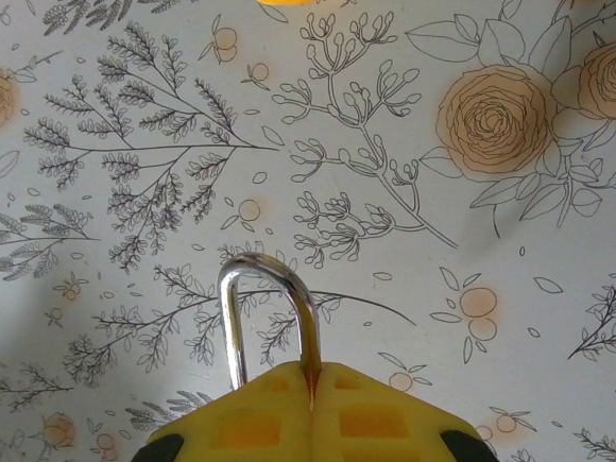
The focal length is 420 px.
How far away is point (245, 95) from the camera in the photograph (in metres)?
0.165

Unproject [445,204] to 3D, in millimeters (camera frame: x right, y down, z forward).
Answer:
(50, -10, 152)

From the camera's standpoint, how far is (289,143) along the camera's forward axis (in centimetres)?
16.3

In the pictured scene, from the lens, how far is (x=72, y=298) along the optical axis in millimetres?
190

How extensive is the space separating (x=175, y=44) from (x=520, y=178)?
5.71 inches

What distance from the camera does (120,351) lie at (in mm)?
187

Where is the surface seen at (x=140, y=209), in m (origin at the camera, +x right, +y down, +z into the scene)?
(-0.073, -0.009, 0.179)

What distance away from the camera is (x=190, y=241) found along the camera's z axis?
0.574 ft

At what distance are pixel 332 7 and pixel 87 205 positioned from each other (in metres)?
0.134

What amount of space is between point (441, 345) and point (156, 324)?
0.119m

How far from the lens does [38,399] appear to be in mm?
199

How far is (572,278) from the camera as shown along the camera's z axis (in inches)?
5.67

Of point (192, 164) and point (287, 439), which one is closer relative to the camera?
point (287, 439)

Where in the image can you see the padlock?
[235,336]

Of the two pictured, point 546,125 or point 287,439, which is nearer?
point 287,439

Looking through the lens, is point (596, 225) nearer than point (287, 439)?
No

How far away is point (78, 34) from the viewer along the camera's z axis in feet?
0.591

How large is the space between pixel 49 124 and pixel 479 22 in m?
0.185
